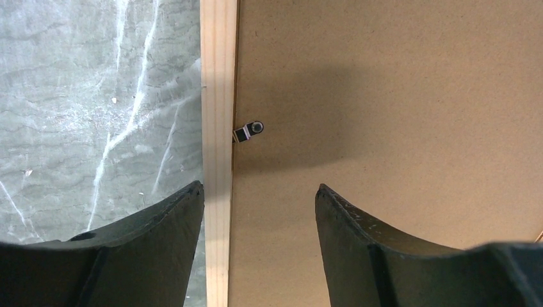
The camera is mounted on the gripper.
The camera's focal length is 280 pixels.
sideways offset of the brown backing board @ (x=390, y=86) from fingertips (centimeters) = right 7.5
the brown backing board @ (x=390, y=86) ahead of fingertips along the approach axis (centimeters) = 5.1
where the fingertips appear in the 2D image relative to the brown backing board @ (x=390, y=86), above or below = below
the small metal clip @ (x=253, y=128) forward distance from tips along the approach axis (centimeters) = 2.9
